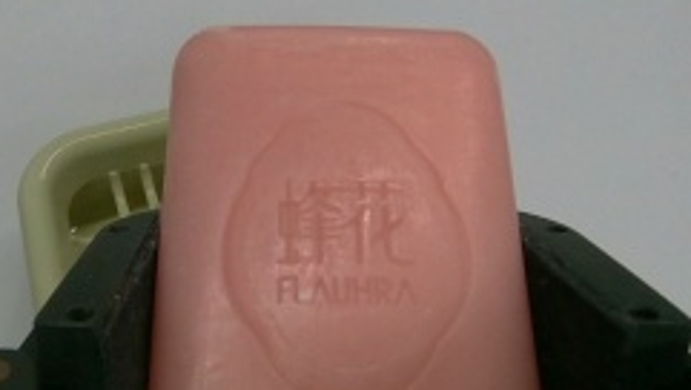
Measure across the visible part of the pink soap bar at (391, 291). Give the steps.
Physical size ≈ 4.9 cm
Endpoints: (159, 291), (523, 291)
Size in pixels = 523 − 159 = 364 px
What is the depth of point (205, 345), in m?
0.079
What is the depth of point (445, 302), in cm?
8.1
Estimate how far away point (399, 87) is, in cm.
9.0
